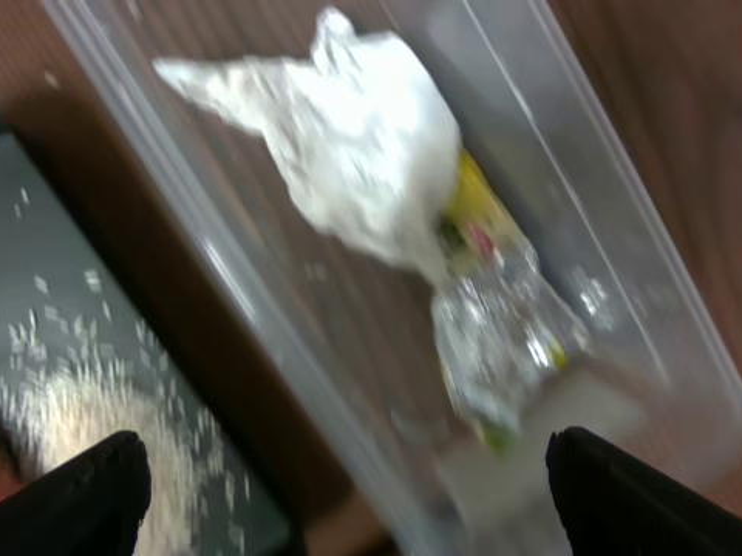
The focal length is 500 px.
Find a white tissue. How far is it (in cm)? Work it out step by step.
Pixel: (347, 110)
Endpoints: (287, 183), (413, 56)
Size in pixels = √((413 − 287)² + (183 − 56)²) = 179 px
Actual size ≈ 8.4 cm
Depth = focal length × actual size / size in pixels = 500 × 8.4 / 179 = 23.5 cm
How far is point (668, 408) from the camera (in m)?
0.289
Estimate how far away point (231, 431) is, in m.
0.262
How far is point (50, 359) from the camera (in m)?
0.247
